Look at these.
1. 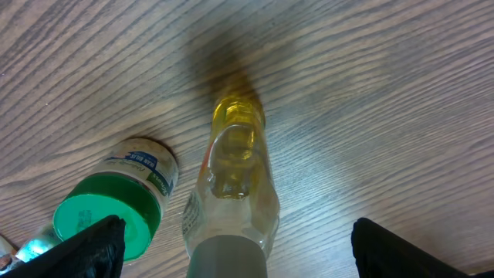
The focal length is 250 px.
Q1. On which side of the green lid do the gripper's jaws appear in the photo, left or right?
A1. Right.

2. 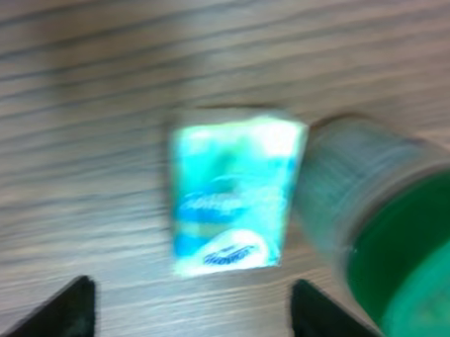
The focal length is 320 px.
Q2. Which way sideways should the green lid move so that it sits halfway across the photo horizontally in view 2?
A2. Left.

